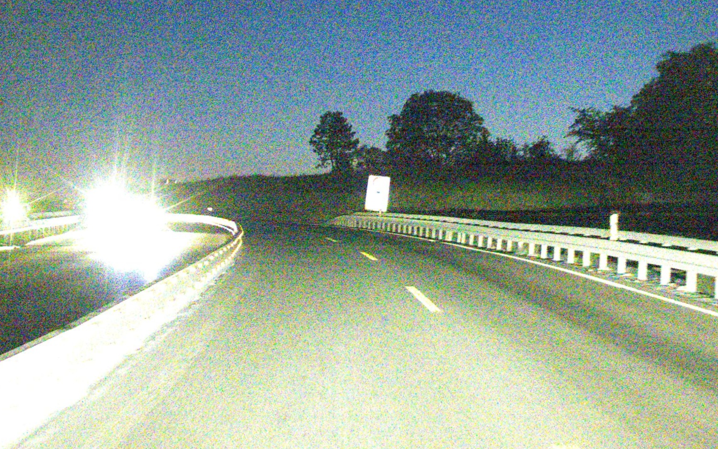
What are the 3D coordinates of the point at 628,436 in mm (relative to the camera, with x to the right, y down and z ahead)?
(1764, 1379, 10648)

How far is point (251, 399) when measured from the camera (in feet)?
40.2

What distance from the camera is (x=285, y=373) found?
1402 cm

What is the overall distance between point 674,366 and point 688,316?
261 inches

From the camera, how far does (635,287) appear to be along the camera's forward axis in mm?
28092

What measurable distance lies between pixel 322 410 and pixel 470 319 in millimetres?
8867

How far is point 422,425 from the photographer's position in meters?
10.9

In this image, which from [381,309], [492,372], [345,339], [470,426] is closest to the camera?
[470,426]

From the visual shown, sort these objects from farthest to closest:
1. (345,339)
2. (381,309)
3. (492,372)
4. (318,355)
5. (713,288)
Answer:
(713,288)
(381,309)
(345,339)
(318,355)
(492,372)

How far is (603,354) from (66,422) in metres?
6.88

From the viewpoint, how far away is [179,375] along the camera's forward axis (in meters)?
14.0

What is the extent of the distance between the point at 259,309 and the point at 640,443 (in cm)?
1184

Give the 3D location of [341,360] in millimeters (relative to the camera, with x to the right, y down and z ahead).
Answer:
(-162, 1261, 15167)

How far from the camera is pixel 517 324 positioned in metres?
20.0

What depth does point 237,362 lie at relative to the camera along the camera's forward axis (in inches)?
590

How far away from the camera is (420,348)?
16.5 m

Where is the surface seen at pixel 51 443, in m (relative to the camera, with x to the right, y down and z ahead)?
(-1.89, 1.34, 10.05)

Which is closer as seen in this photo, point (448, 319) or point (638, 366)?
point (638, 366)

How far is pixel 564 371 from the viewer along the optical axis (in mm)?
14792

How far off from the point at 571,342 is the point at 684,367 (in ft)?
8.77

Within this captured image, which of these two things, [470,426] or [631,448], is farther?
[470,426]

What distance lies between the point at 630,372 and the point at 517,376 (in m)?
1.20

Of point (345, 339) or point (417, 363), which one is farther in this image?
point (345, 339)
